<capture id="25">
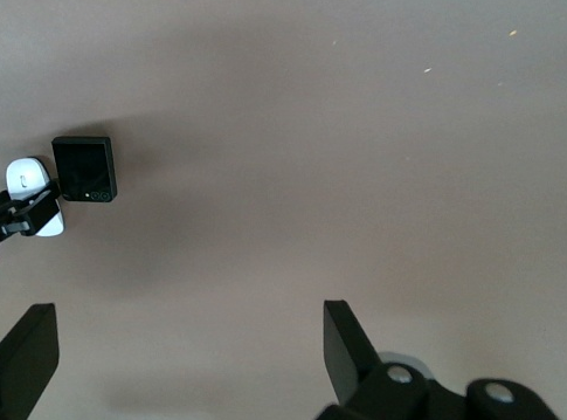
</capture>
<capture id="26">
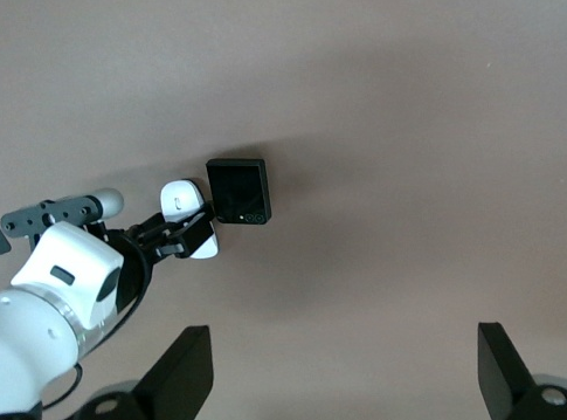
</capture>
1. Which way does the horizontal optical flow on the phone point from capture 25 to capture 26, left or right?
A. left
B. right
B
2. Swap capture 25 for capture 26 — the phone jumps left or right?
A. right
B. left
A
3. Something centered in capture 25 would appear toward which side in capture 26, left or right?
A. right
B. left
A
